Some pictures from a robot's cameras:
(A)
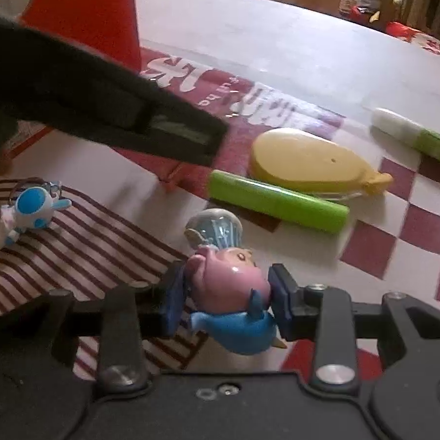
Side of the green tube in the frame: right.
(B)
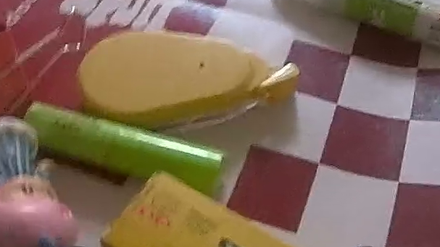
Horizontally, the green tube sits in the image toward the left.
